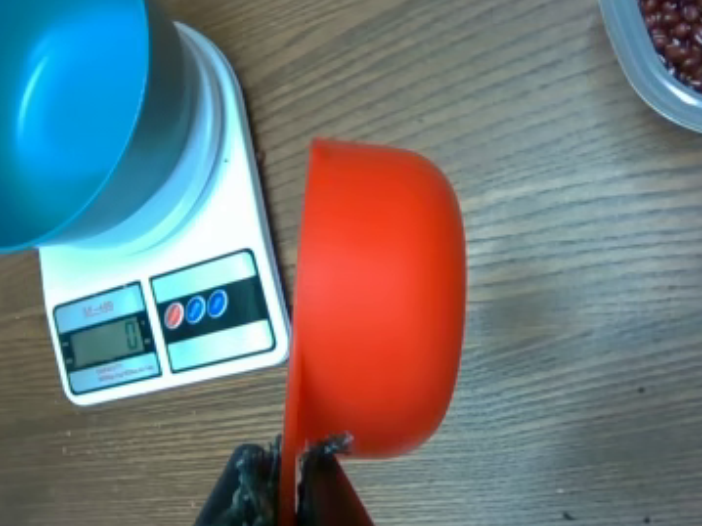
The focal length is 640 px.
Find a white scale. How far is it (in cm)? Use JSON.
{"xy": [163, 290], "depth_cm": 35.6}
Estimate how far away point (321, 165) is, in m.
0.112
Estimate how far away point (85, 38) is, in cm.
36.5
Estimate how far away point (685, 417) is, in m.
0.267
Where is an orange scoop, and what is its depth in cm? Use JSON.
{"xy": [380, 261], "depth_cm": 10.2}
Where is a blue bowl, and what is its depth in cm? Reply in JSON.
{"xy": [45, 81], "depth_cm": 37.7}
